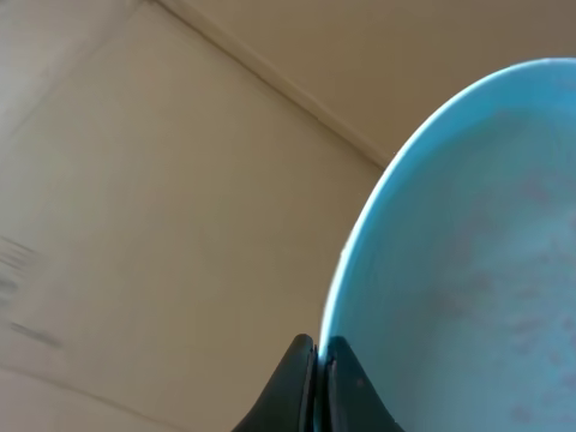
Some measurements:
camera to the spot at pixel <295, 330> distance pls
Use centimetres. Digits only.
74.2
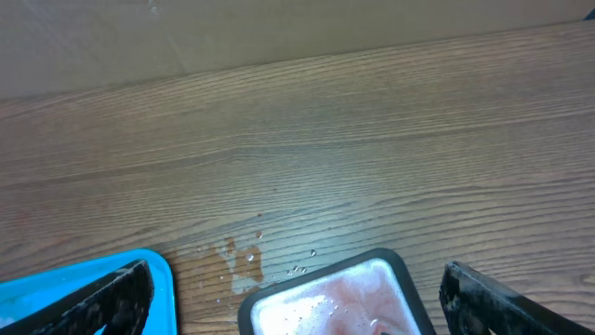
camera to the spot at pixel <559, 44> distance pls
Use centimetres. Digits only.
47.7
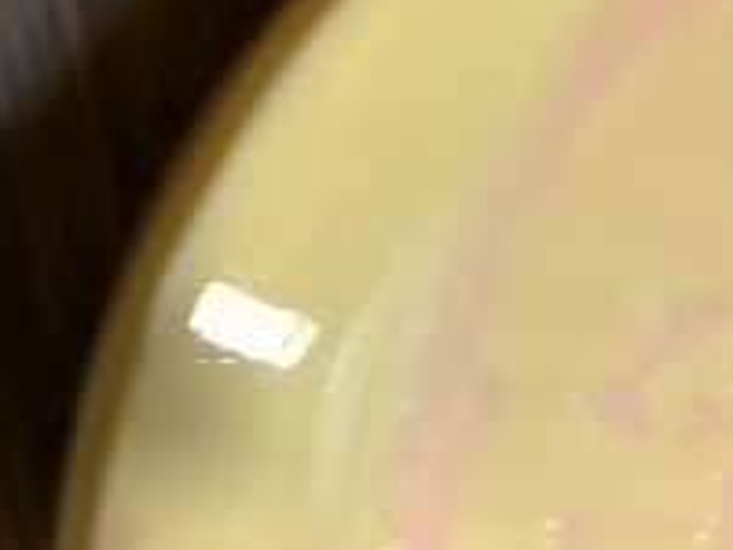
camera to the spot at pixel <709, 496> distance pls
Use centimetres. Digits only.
18.2
